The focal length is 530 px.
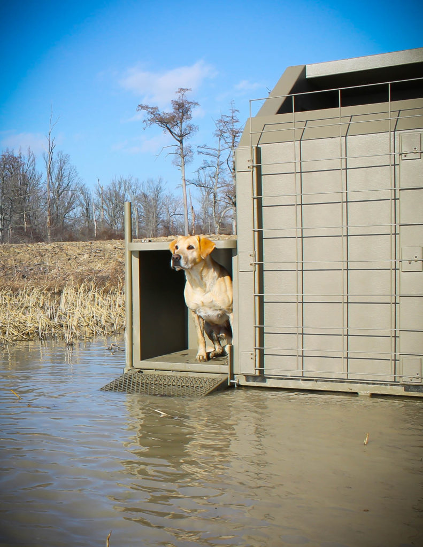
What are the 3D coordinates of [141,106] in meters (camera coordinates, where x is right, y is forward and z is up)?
(-3.84, 28.91, 9.17)

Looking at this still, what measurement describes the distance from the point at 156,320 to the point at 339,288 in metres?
2.55

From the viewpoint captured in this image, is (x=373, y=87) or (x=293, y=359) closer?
(x=293, y=359)

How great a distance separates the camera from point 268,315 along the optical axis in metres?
5.36

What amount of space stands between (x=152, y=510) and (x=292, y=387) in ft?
9.00

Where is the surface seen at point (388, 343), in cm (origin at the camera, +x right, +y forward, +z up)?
(164, 488, -65)

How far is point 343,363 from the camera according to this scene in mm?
5062

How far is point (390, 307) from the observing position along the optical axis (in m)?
4.87

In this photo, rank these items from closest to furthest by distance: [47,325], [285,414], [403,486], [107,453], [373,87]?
1. [403,486]
2. [107,453]
3. [285,414]
4. [373,87]
5. [47,325]

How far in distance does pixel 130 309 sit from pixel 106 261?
472 inches

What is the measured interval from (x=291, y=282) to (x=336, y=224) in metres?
0.72

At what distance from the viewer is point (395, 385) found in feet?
16.2

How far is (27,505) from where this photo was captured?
282 cm

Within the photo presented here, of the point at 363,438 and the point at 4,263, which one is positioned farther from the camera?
the point at 4,263

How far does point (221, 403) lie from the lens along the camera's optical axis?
4.99 metres

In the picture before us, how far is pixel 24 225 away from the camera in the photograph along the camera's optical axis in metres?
34.8

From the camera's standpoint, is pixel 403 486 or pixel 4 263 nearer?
pixel 403 486

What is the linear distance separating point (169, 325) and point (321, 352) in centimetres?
253

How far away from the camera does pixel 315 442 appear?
3.80 metres

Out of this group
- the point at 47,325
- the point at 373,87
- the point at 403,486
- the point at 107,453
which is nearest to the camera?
the point at 403,486

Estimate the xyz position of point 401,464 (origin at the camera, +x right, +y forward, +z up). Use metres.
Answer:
(1.21, 3.34, -1.21)

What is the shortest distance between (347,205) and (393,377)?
1.68 m

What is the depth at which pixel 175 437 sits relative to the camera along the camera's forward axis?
398 centimetres
